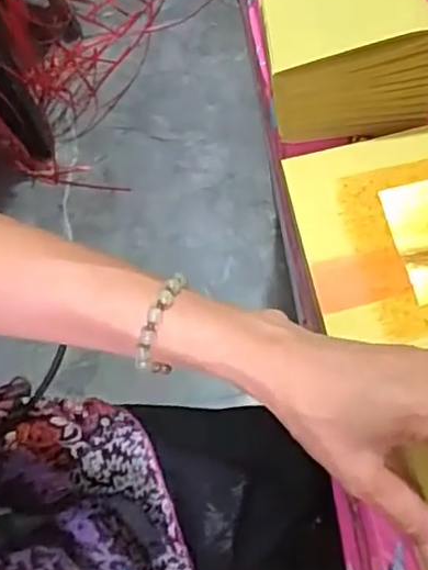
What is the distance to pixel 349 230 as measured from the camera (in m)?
0.43

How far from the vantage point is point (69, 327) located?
360 millimetres

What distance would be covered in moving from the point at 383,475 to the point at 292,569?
631 millimetres

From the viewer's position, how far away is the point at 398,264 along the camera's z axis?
0.42m

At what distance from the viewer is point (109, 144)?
141.8 centimetres

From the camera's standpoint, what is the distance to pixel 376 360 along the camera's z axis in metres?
0.33

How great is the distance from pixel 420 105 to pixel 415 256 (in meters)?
0.12

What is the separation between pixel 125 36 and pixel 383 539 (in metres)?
1.39

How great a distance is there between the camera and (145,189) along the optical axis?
138.4cm

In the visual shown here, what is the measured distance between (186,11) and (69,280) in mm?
1360

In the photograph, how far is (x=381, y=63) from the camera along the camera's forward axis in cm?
41.2

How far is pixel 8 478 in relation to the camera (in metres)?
0.48

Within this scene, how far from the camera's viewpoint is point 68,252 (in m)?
0.36

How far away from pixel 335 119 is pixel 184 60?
1099mm

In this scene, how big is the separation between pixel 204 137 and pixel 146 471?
0.95 meters

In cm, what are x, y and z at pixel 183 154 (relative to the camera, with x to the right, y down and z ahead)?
(-6.7, -29.4, 139.3)

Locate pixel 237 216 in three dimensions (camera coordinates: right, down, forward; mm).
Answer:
(48, -141, 1268)

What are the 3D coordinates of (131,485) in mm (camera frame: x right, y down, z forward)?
(-60, 149, 556)
